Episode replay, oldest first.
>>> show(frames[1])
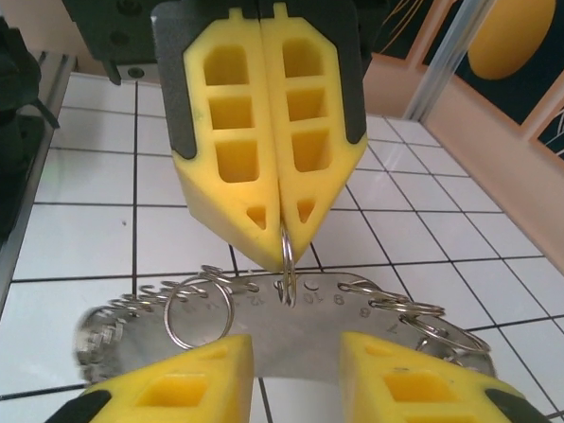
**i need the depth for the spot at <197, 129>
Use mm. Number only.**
94

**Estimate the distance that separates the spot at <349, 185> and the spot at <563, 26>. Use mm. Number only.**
447

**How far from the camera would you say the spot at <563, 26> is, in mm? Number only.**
604

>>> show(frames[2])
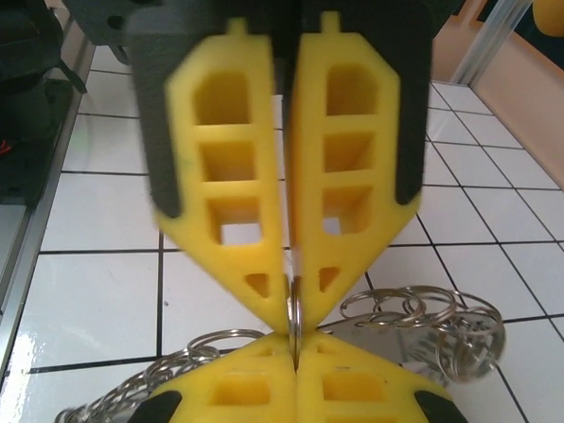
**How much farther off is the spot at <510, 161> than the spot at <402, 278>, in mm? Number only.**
218

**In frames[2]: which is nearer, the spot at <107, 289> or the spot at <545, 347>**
spot at <107, 289>

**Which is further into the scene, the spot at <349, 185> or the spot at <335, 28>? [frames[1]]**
spot at <349, 185>

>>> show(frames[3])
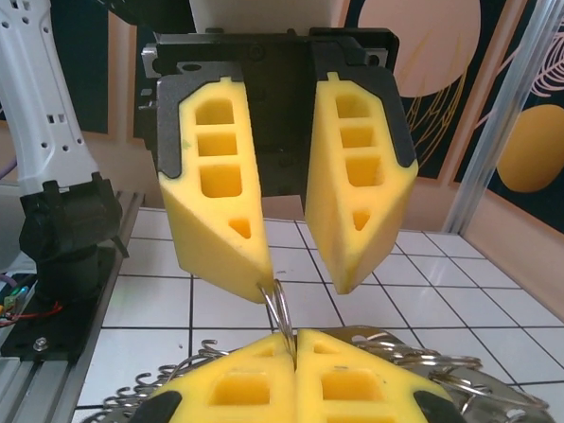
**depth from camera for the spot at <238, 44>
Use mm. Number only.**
128

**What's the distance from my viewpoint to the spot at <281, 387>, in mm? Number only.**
65

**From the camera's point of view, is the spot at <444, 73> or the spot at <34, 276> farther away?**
spot at <444, 73>

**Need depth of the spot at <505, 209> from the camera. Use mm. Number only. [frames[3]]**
791

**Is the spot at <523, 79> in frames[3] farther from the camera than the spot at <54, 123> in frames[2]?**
Yes.

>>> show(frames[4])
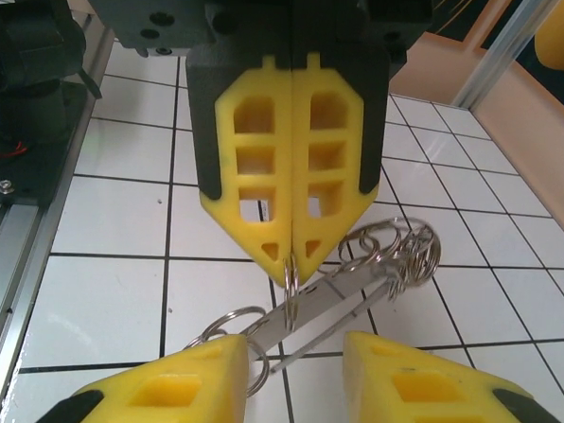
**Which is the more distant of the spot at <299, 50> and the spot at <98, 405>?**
spot at <299, 50>

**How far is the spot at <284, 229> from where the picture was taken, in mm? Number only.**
106

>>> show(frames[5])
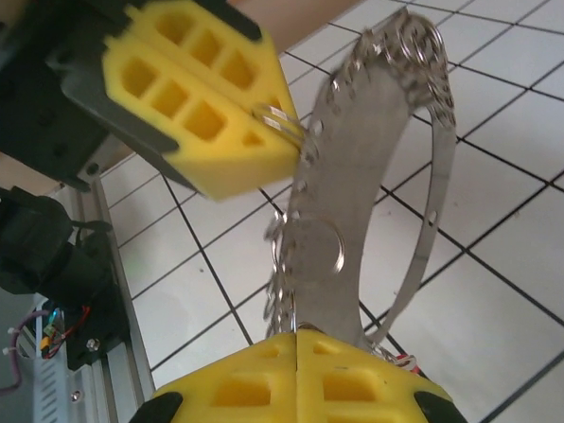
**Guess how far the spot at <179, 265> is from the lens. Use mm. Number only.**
439

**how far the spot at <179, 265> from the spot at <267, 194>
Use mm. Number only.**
134

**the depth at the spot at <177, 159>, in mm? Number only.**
106

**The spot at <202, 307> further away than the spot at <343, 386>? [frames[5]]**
Yes.

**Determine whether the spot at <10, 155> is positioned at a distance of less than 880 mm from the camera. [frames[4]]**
Yes.

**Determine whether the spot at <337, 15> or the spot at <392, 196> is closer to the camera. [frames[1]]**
spot at <337, 15>

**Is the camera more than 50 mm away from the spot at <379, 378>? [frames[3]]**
Yes.

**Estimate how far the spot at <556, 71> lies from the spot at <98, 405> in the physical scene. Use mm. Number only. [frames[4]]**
846

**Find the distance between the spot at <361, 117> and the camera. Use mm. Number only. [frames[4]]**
101

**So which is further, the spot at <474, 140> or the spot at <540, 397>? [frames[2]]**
spot at <474, 140>

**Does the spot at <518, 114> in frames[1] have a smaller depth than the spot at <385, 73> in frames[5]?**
No.

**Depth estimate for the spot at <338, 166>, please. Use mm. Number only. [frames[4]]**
108

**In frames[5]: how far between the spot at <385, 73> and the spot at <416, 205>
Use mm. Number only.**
267

